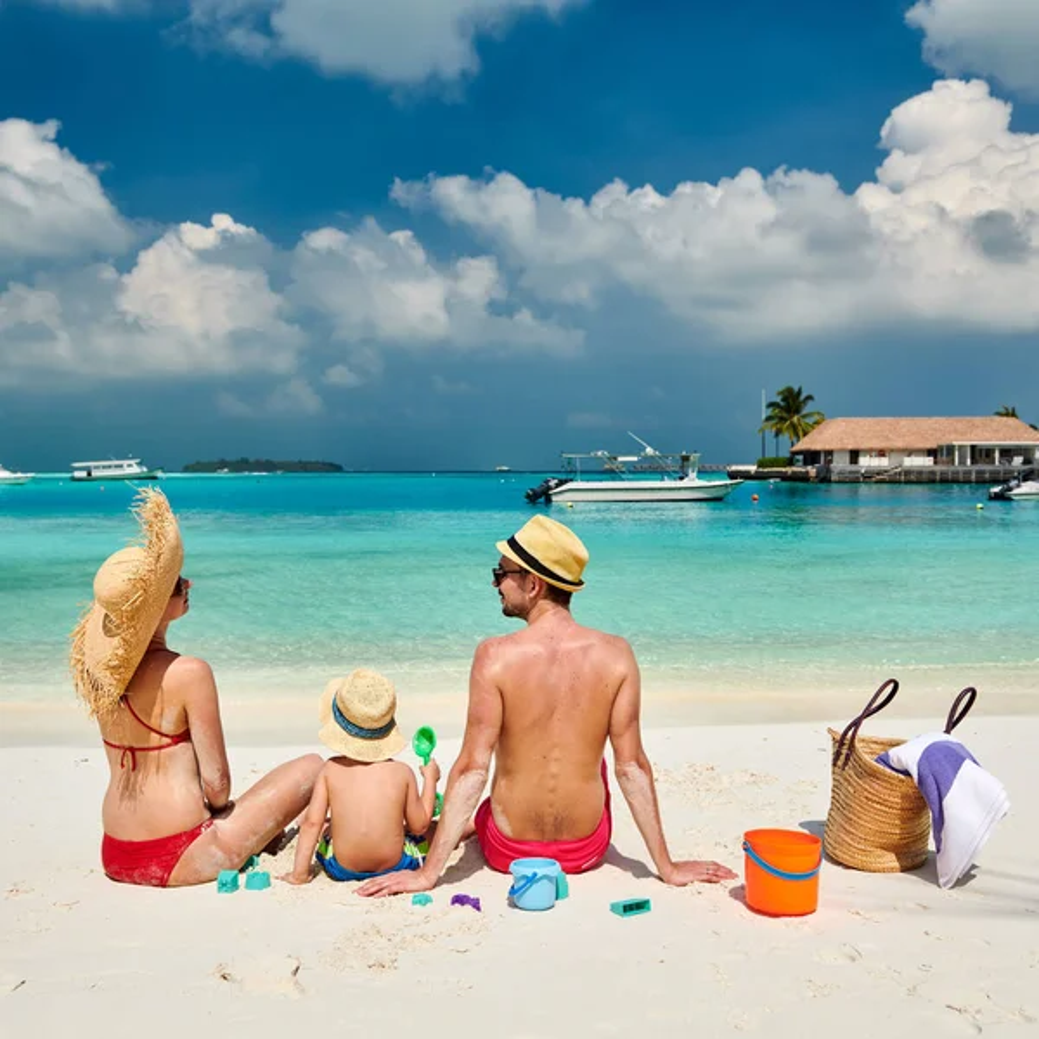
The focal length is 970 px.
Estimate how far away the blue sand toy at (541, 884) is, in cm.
343.2
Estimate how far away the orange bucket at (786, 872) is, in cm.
335.4
